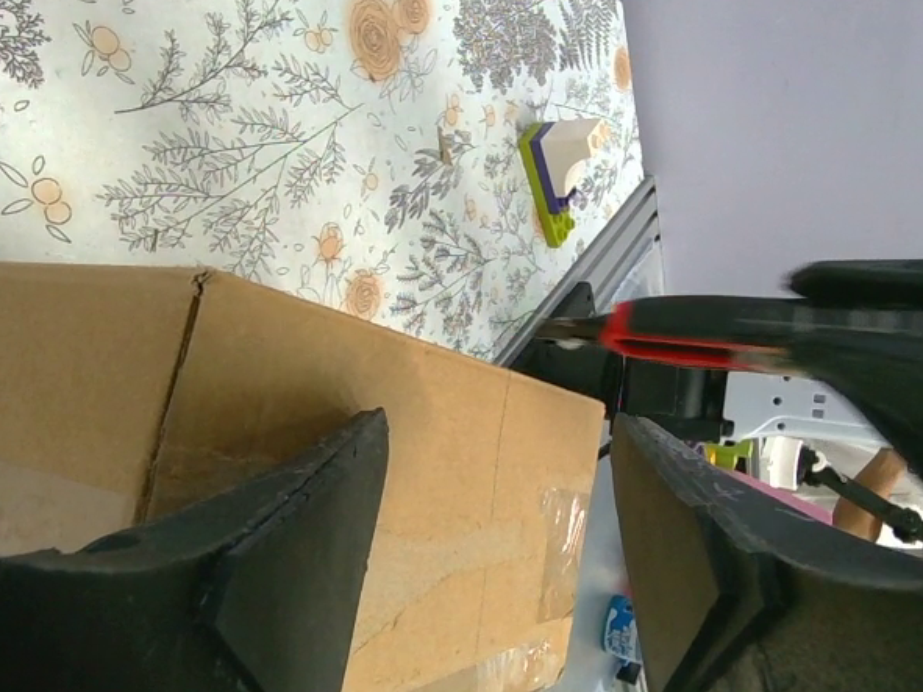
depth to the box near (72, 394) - 12.4 centimetres.
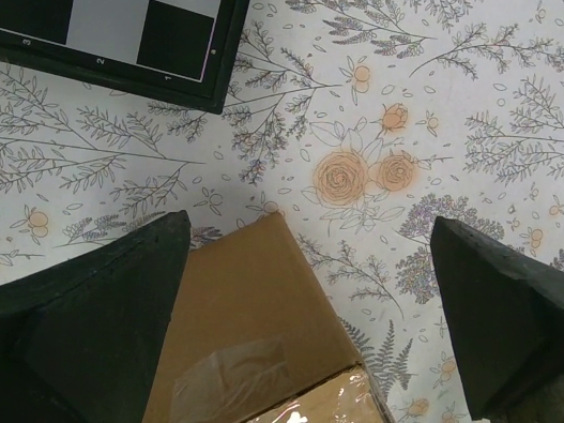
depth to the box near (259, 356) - 18.3 centimetres.
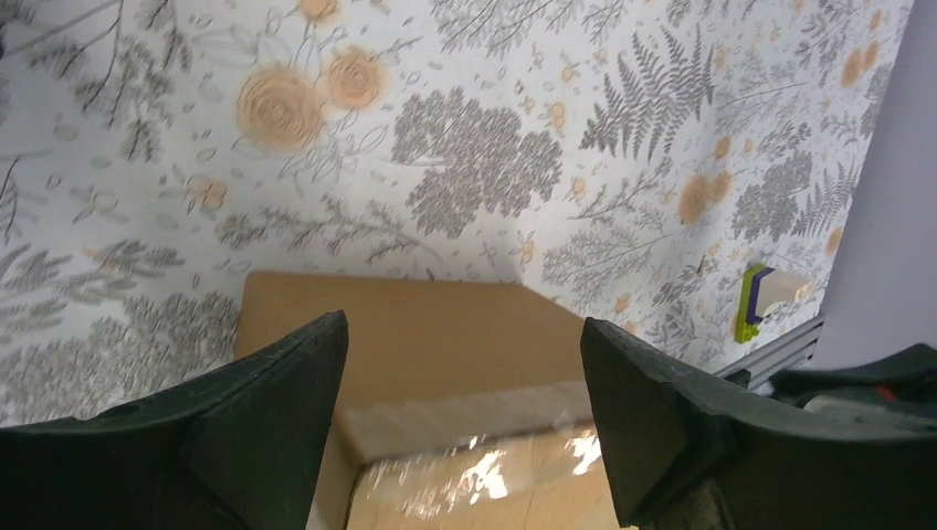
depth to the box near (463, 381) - 18.8 centimetres.
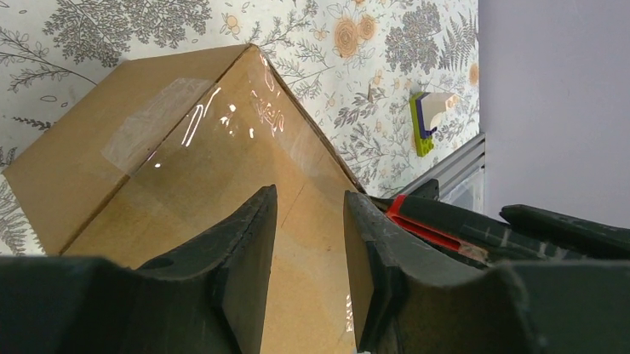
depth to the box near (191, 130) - 14.2 centimetres.
